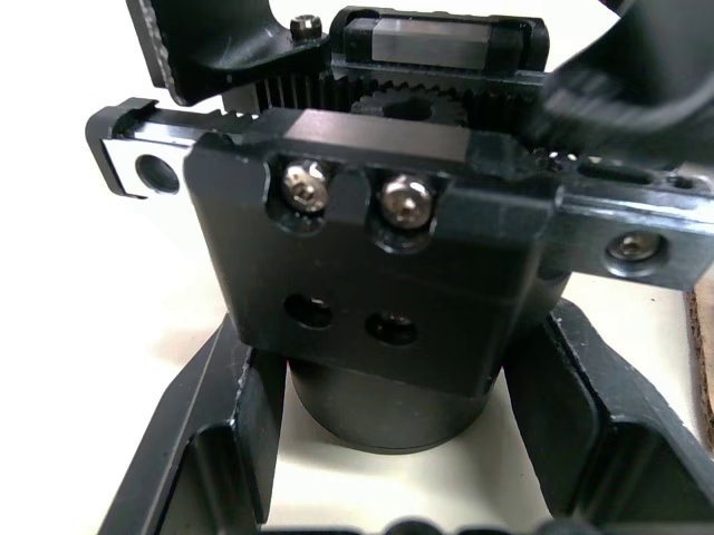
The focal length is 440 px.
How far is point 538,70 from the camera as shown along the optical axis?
67 mm

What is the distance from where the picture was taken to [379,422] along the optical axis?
0.074 m

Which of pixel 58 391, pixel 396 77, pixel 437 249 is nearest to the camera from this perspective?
pixel 437 249

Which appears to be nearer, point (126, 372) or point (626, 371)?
point (626, 371)

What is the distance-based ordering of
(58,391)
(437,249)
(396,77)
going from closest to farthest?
(437,249)
(396,77)
(58,391)

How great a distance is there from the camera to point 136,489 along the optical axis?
0.171 ft

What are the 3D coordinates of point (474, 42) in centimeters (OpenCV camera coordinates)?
(1.7, -3.2, 6.4)

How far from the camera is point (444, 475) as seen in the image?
0.084m

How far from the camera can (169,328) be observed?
10.7 cm

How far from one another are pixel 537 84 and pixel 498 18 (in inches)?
0.49

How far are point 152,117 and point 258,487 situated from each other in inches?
2.18

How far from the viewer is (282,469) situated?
8.5cm

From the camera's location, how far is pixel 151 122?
6.2cm

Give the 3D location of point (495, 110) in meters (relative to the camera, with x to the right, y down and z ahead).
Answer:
(0.020, -0.022, 0.065)

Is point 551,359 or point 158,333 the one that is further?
point 158,333

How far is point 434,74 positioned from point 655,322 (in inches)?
3.48

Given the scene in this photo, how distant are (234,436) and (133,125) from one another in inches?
1.79

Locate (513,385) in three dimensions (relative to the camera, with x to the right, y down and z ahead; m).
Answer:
(0.028, 0.022, 0.078)

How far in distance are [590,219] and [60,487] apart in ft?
0.327

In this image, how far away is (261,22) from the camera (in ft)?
0.214

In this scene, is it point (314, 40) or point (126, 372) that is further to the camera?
point (126, 372)

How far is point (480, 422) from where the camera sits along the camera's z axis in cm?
9.1

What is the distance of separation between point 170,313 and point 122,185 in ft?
0.176
